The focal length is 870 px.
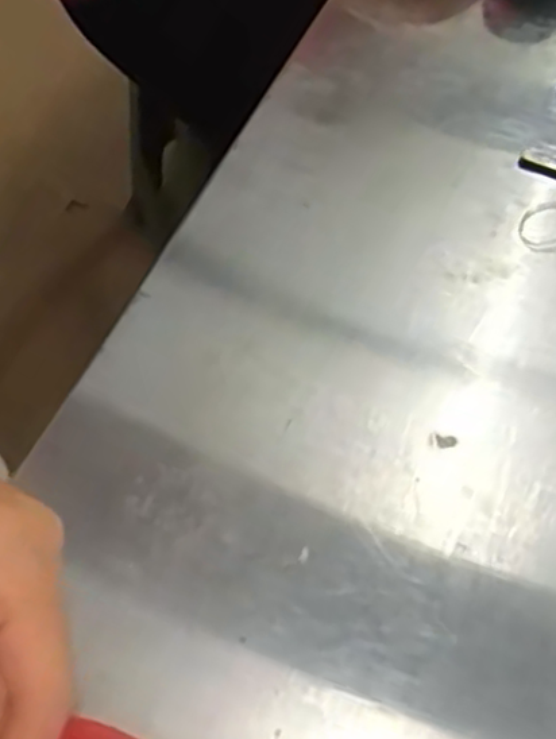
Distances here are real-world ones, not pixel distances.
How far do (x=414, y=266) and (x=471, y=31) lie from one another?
0.198 meters

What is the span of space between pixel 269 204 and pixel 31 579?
0.231 meters

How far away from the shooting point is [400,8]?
53.2cm

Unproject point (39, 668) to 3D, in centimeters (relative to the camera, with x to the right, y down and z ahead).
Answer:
(-6.3, 7.9, 23.4)

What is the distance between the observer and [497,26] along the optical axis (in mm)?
501

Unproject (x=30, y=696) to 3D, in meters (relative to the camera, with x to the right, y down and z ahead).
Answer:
(-0.065, 0.086, 0.235)

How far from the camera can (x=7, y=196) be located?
1.482 metres

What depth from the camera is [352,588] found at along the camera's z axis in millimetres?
458

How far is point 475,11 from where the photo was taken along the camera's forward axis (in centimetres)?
51.0

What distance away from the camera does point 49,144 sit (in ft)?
4.979

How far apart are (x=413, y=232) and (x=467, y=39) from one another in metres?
0.170

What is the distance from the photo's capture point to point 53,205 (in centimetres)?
141.4

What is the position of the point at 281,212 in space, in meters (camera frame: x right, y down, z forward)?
(0.002, -0.074, 0.408)

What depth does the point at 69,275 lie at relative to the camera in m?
1.387

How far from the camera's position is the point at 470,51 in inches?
19.22

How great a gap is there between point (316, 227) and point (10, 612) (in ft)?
0.766

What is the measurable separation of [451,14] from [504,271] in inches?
8.56
